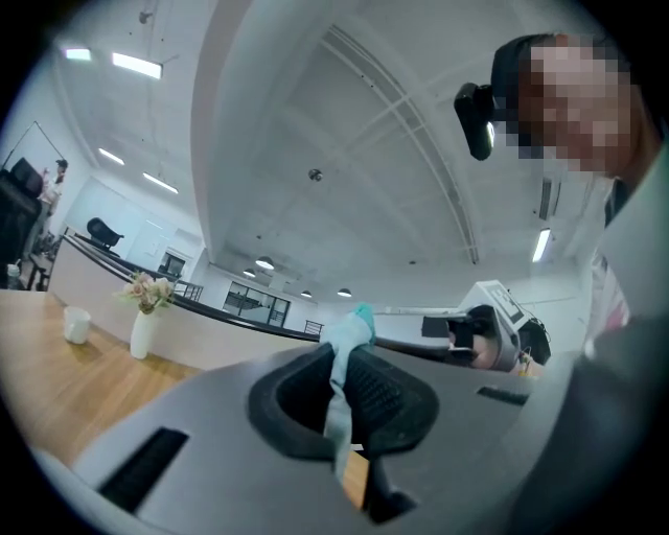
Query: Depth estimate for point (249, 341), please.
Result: I'd say 0.63 m.
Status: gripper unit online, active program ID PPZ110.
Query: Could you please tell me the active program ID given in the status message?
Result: The active program ID is PPZ110.
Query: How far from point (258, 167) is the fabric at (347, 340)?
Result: It's about 3.73 m.
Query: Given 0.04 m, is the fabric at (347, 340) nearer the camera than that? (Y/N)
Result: N
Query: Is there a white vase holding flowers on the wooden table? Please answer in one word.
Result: Yes
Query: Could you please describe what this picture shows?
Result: A fisheye view of a bright office-like room shows a gripper holding a light blue-green cloth, with a vase of flowers and a white cup on a wooden table to the left and a person wearing head-mounted gear at the upper right.
